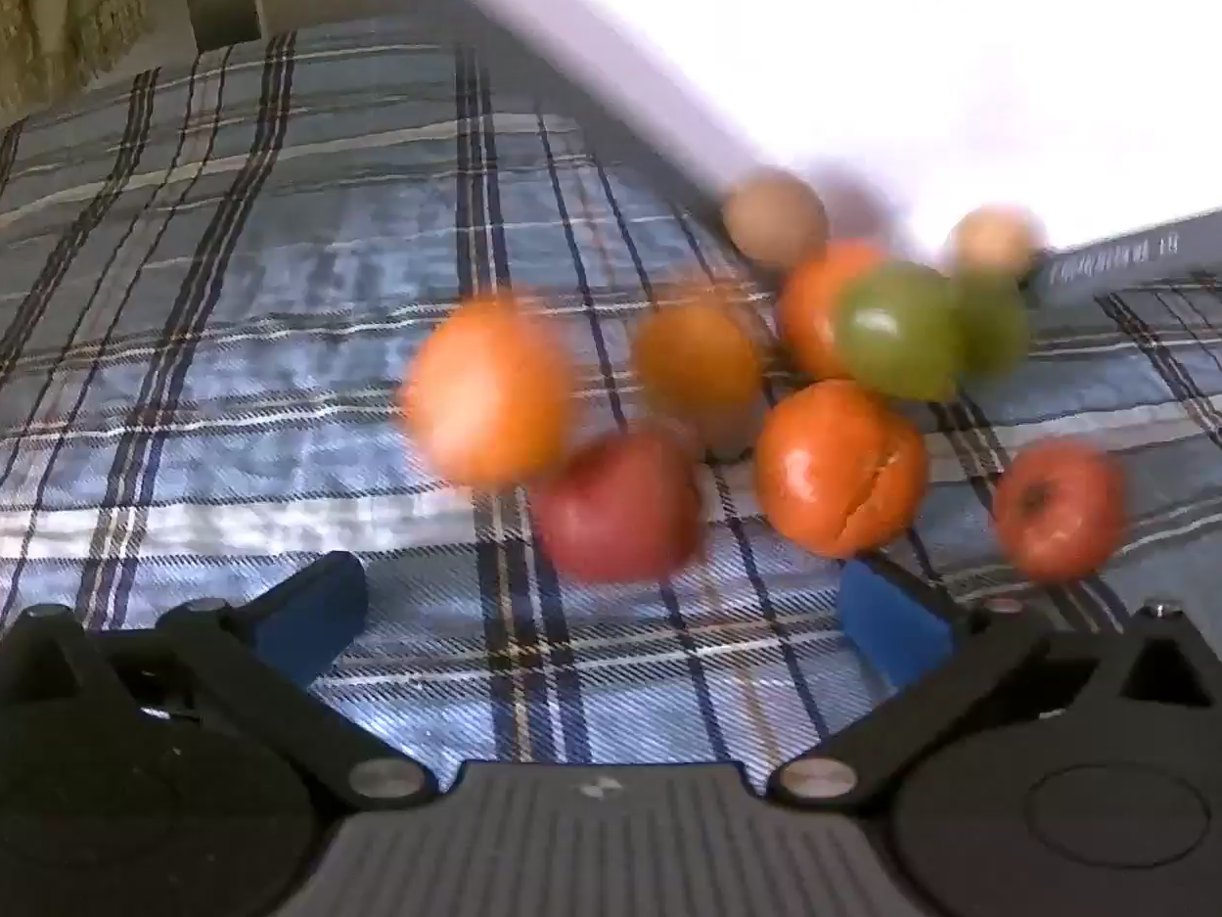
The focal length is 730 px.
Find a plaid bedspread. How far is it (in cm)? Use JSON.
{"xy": [135, 400], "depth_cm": 19.4}
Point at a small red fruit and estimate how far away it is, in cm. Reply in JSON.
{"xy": [1059, 507], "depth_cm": 13.1}
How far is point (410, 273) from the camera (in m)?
0.240
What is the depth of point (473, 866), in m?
0.049
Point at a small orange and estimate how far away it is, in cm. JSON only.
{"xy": [841, 467], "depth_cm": 14.7}
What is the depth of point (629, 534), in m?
0.145
